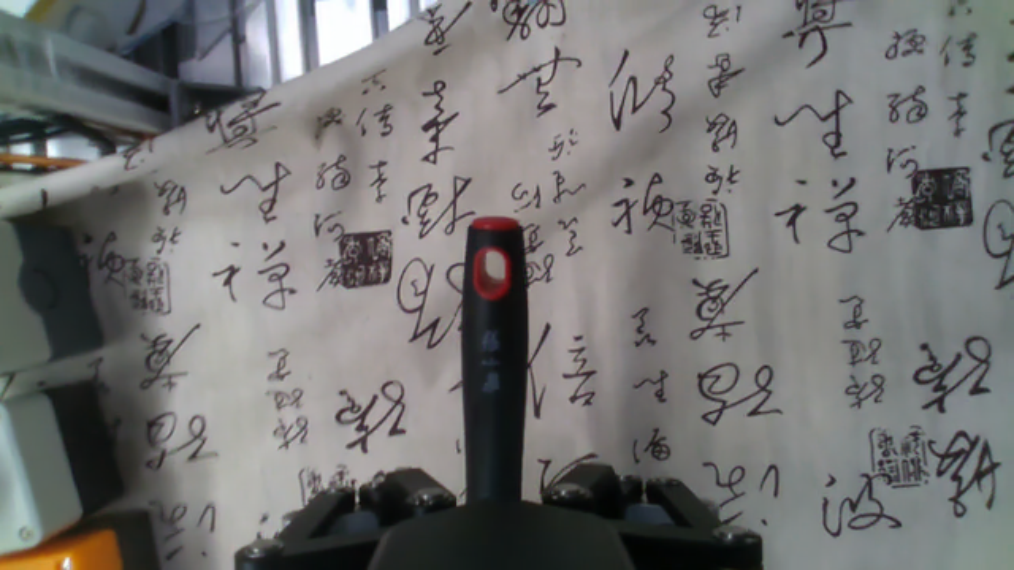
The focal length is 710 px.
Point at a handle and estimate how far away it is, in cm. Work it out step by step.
Pixel: (495, 309)
Edge pixels: (463, 360), (526, 360)
Span in the image = 526 − 463 = 63 px
True span ≈ 2.4 cm
Depth = focal length × true span ÷ span in the image = 710 × 2.4 ÷ 63 = 27.0 cm
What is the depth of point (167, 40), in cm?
40.0
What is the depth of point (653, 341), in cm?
38.4
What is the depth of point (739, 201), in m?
0.379
